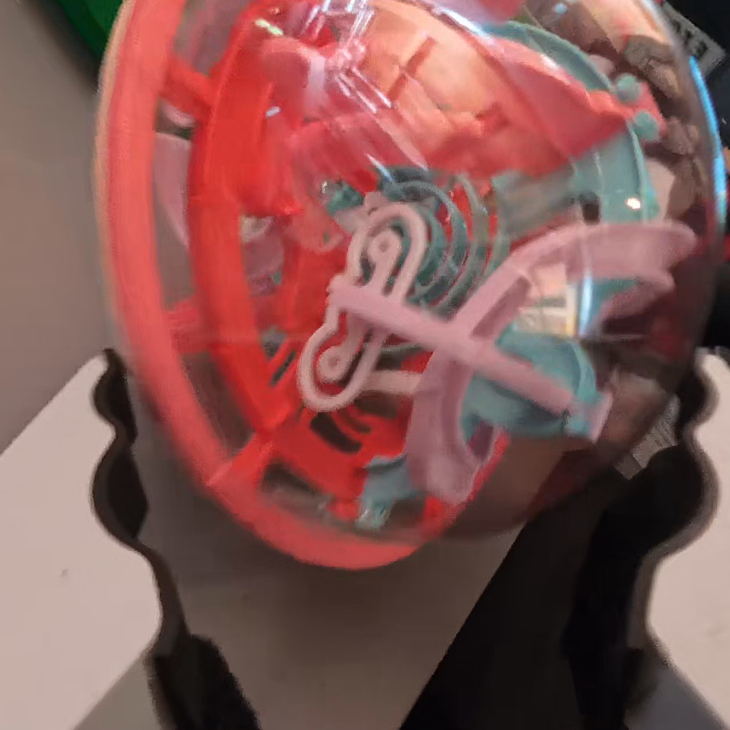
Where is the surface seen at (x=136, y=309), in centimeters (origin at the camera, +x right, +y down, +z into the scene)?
(-3.8, -0.9, 11.2)

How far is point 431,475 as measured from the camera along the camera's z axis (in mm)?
122

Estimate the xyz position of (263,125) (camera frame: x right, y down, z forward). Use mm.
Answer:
(-17, -41, 118)

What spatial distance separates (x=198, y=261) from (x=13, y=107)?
15.9cm

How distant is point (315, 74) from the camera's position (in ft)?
0.392

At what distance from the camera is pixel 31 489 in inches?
3.63

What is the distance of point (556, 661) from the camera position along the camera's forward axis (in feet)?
0.813

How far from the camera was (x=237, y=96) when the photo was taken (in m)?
0.118

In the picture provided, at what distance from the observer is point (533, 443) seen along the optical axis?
0.401 feet

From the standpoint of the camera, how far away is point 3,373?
175 mm

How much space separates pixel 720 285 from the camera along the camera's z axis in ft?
1.545

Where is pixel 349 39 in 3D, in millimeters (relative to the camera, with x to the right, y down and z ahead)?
(-2, -59, 123)

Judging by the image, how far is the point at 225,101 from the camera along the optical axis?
4.62 inches
